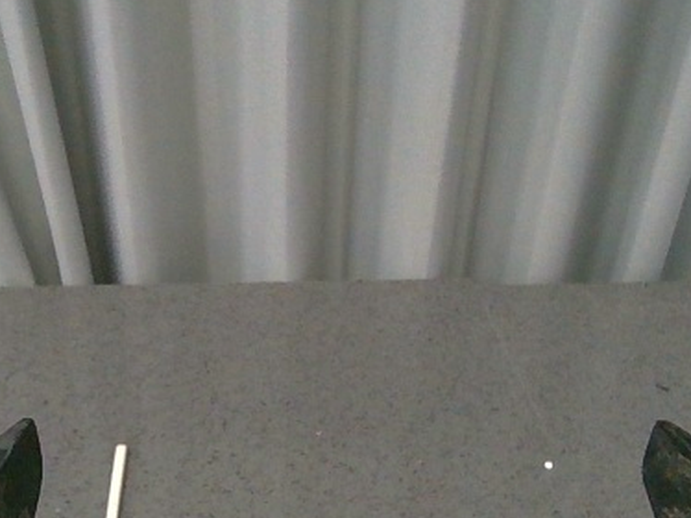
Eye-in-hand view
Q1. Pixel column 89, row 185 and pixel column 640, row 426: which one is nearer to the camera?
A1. Pixel column 640, row 426.

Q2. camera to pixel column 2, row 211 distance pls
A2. Around 61.6 centimeters.

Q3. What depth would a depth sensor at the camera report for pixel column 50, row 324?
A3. Around 59.6 centimeters.

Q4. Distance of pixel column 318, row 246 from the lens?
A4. Around 70.9 centimeters.

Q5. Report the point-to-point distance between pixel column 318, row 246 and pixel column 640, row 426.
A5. Around 31.8 centimeters.

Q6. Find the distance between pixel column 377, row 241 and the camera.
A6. Around 71.9 centimeters.

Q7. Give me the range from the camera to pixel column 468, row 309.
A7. Around 65.4 centimeters.

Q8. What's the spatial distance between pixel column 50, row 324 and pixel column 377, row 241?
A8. Around 31.2 centimeters.

